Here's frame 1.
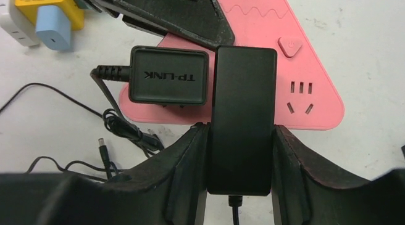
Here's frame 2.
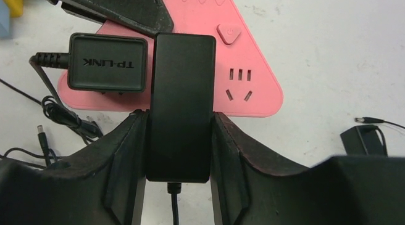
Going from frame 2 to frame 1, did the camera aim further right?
No.

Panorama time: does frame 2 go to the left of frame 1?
No.

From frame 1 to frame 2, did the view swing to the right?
Yes.

